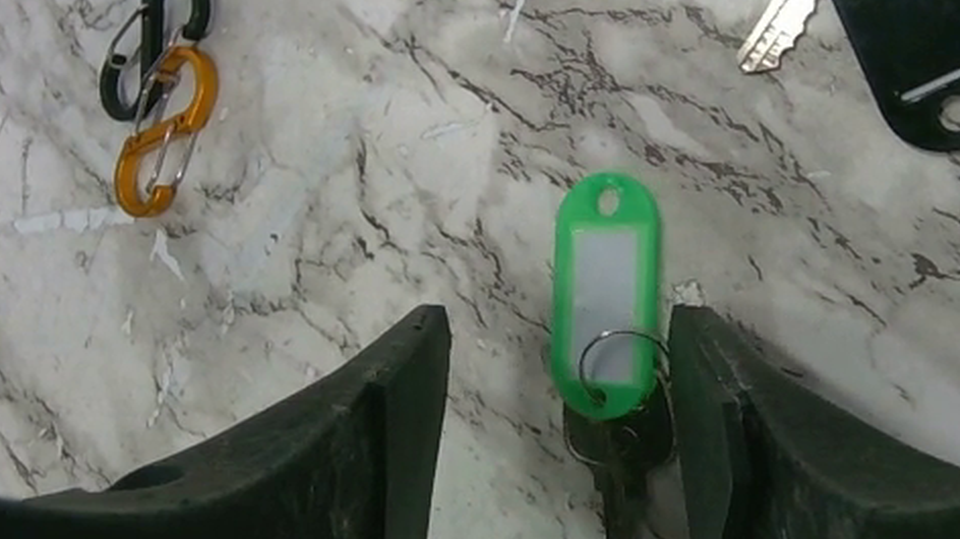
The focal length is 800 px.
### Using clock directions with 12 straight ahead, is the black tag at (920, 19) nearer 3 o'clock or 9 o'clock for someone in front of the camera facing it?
9 o'clock

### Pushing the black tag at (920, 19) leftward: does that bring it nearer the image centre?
yes

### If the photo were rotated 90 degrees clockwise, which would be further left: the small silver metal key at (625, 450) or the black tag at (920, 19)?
the small silver metal key

